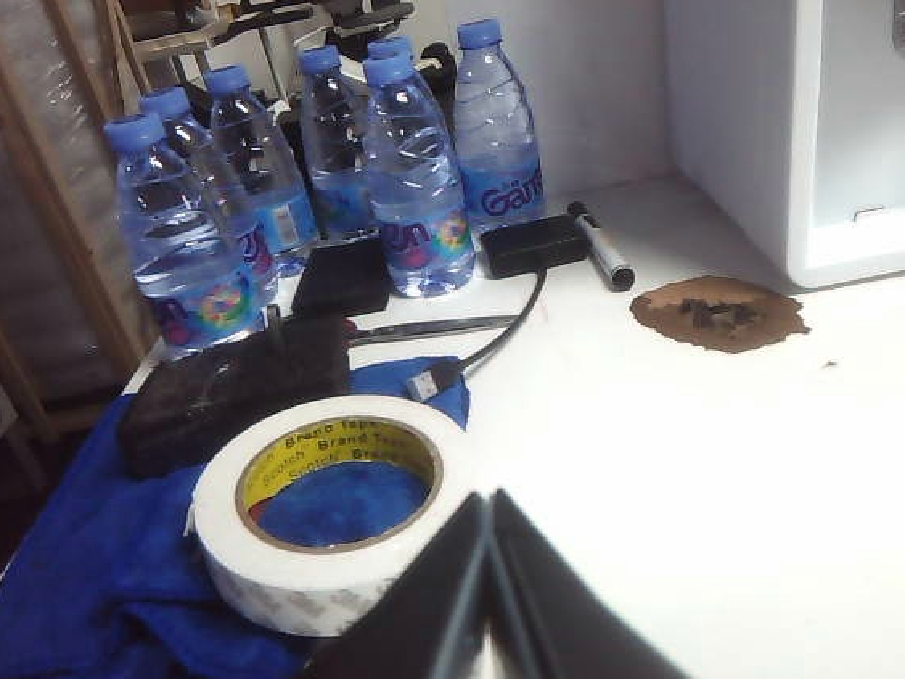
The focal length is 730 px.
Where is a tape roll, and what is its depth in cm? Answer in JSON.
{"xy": [298, 589], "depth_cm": 25.3}
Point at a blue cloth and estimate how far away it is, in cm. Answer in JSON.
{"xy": [105, 620], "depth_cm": 29.9}
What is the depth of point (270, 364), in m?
0.38
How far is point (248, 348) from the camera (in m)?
0.40
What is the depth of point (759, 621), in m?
0.27
